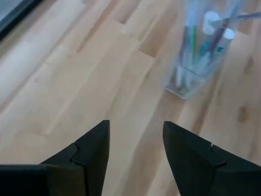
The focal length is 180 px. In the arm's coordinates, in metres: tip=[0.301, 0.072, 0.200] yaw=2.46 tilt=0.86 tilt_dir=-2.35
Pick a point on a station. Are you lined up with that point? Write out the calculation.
Station: pixel (200, 50)
Going straight down, the gripper lands at: (114, 172)
Error right in the image: about 0.121 m
Error up in the image: about 0.163 m
Image right, in the arm's axes = (cos(yaw), sin(yaw)) = (cos(2.46), sin(2.46)) = (-0.777, 0.630)
Image up, in the arm's axes = (-sin(yaw), cos(yaw)) = (-0.630, -0.777)
Move = error right * image right + error up * image up = 0.121 * (-0.777, 0.630) + 0.163 * (-0.630, -0.777) = (-0.197, -0.050) m
New position = tip + move = (0.301, 0.072) + (-0.197, -0.050) = (0.104, 0.022) m
Distance to move = sqrt((-0.197)^2 + (-0.050)^2) = 0.203 m
Lined up (within 0.02 m)? 0.203 >= 0.02, so no
